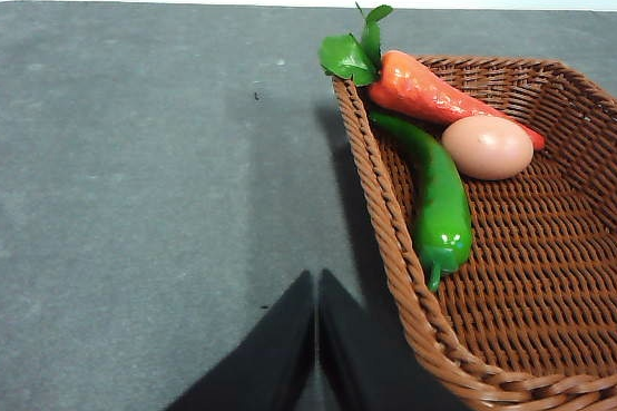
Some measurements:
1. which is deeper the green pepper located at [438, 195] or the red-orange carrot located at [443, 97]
The red-orange carrot.
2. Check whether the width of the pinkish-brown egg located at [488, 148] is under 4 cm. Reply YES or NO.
NO.
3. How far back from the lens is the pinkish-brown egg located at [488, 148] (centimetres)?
33.0 cm.
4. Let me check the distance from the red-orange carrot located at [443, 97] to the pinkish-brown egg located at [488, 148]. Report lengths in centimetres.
5.3 cm.
